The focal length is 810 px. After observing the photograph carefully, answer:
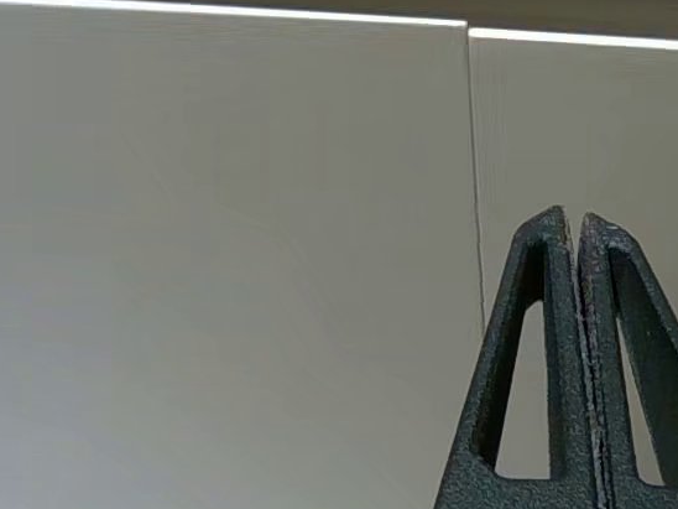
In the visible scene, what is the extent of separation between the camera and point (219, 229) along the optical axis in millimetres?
385

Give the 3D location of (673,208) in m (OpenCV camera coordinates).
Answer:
(0.131, -0.018, 0.298)

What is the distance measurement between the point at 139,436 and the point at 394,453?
0.561 feet

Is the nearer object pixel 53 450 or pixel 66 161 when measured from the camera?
pixel 66 161

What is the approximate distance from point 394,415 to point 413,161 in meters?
0.177

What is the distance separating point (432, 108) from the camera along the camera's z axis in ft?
0.992

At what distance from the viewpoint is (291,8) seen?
11.81 inches

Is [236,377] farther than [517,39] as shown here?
Yes

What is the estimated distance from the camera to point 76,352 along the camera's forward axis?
1.624 feet

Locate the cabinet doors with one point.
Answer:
(210, 276)

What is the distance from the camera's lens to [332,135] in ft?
1.074

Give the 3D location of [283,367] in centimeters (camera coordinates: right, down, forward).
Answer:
(-2.7, 6.0, 44.5)

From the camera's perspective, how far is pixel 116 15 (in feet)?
1.055

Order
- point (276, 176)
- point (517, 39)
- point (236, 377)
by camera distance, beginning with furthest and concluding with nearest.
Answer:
point (236, 377), point (276, 176), point (517, 39)

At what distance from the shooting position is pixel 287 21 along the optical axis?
30.0cm

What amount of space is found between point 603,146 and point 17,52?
233 millimetres

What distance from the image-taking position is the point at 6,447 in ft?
1.994

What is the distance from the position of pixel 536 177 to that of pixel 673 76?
0.221ft
